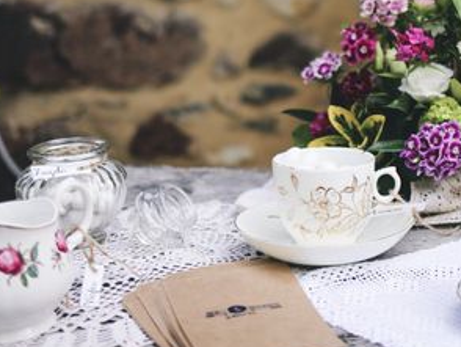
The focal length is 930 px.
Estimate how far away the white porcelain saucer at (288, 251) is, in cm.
124.3
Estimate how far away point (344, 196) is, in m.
1.185
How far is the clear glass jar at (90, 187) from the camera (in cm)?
126.3
